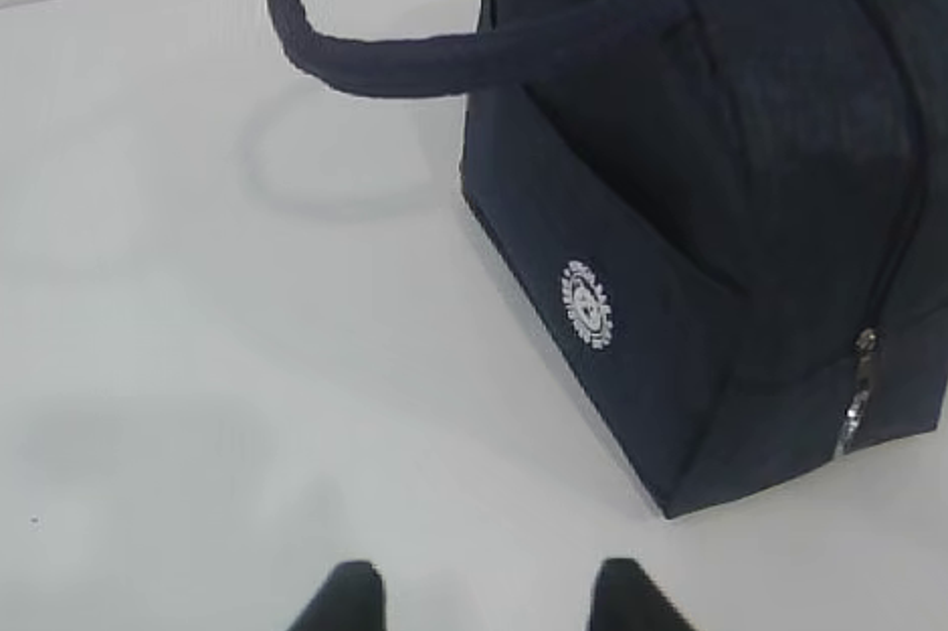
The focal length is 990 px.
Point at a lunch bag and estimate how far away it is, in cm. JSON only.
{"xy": [750, 130], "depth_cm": 26.7}
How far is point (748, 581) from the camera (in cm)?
37.4
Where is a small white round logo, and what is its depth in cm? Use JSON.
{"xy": [589, 306], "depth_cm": 38.1}
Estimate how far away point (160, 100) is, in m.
0.57
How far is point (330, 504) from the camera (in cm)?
40.4
